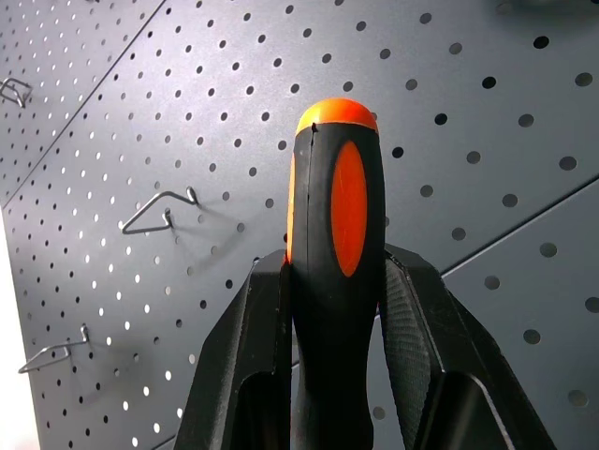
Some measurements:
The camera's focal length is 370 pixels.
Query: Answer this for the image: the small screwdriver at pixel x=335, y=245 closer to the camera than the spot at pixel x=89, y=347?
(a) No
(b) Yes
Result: b
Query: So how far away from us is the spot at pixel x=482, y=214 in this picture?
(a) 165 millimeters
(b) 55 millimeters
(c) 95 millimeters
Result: a
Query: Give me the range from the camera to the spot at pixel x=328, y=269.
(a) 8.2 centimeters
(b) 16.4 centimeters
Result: a
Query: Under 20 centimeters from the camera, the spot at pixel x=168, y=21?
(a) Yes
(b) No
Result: b
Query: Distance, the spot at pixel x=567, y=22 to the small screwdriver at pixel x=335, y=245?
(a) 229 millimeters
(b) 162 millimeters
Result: b
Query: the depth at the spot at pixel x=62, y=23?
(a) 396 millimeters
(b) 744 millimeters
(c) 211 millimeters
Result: a
